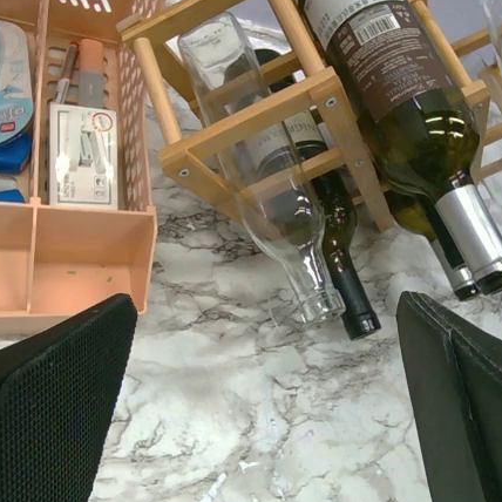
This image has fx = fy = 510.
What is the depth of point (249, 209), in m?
0.361
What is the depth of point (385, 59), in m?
0.339
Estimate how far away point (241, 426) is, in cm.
42.8
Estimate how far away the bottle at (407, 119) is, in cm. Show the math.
Actual span: about 7.0 cm
Endpoints: (365, 140), (461, 93)
Apparent span = sqrt((461 - 365)^2 + (140 - 93)^2) = 107 px
Depth = focal length * actual span / apparent span = 510 * 7.0 / 107 = 33.4 cm
